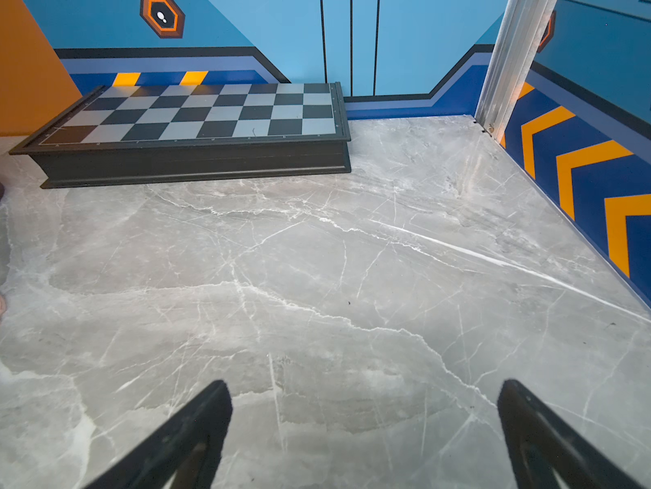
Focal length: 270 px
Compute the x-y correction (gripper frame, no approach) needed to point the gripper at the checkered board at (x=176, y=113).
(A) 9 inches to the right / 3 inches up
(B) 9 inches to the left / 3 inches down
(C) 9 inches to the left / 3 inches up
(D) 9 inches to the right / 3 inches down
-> C
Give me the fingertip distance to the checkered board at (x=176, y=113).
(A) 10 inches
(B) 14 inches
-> B
